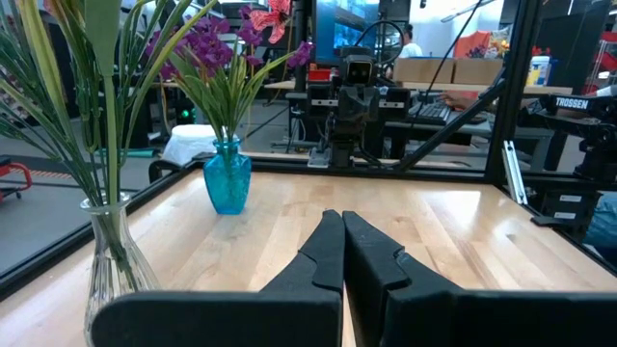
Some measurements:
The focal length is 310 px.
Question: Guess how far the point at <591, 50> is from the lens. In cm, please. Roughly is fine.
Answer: Close to 273 cm.

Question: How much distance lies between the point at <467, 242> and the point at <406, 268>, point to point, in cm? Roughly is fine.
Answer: I'd say 48 cm.

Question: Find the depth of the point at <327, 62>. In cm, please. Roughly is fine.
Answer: About 125 cm from the camera.

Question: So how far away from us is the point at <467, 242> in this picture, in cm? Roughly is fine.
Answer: I'd say 48 cm.

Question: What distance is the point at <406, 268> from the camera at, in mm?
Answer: I'd estimate 66 mm.

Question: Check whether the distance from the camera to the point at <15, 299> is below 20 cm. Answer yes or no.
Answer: No

